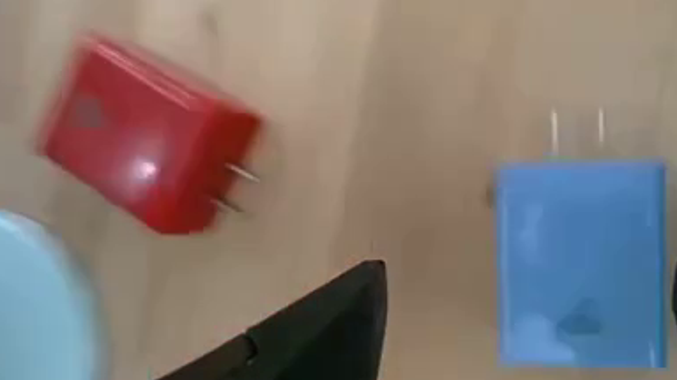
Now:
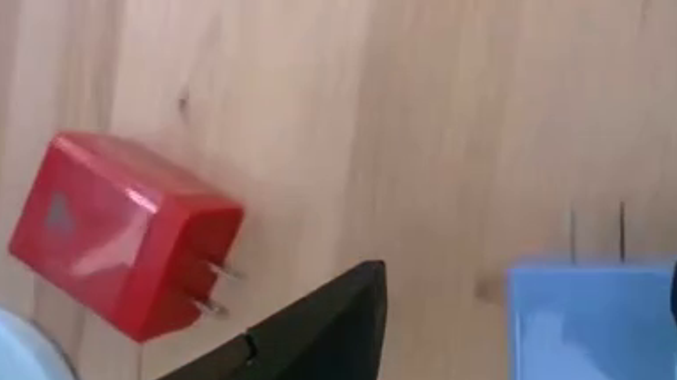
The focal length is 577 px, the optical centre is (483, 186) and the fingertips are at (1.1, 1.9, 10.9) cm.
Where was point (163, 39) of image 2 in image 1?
out of view
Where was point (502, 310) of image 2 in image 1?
[493, 208]
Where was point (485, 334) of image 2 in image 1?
[482, 236]
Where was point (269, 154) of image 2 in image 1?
[290, 67]
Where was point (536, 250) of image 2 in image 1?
[531, 156]
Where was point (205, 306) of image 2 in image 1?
[226, 205]
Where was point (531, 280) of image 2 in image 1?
[522, 174]
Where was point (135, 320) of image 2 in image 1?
[160, 212]
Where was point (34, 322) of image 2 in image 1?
[52, 227]
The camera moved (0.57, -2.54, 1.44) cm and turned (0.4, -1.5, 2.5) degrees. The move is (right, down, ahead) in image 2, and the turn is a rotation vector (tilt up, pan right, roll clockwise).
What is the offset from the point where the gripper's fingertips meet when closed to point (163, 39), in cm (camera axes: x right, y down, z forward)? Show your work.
Match in image 1: out of view, so can't triangulate
Estimated depth ≈ 19.0 cm
Right of the camera = (x − centre x) × depth ÷ focal length = (163 − 483) × 19.0 ÷ 577 = -10.5 cm
Down from the camera = (y − centre y) × depth ÷ focal length = (39 − 186) × 19.0 ÷ 577 = -4.8 cm
Offset = (right, down, depth) − fingertips = (-10.5, -4.8, 19.0) − (1.1, 1.9, 10.9) = (-11.6, -6.7, 8.1) cm
Between the fingers? no
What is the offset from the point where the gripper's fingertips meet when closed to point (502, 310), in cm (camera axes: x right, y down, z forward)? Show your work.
Match in image 1: (493, 208)
Lens distortion: small
With the camera's turn undone = (493, 208) rotated by (-0.4, 1.5, -2.5) degrees = (509, 211)
Disparity in y = 211 − 310 = -99 px
Pixels from centre = 211 − 186 = 25 px
Depth = (focal length × move down − pixels from centre × move ahead) ÷ disparity = (577 × (-2.54) − 25 × 1.44) ÷ (-99) = (-1465.58 − 36) ÷ (-99) = -1501.58 ÷ (-99) = 15.2 cm
Right of the camera = (x − centre x) × depth ÷ focal length = (502 − 483) × 15.2 ÷ 577 = 0.5 cm
Down from the camera = (y − centre y) × depth ÷ focal length = (310 − 186) × 15.2 ÷ 577 = 3.3 cm
Offset = (right, down, depth) − fingertips = (0.5, 3.3, 15.2) − (1.1, 1.9, 10.9) = (-0.6, 1.4, 4.3) cm
Between the fingers? no
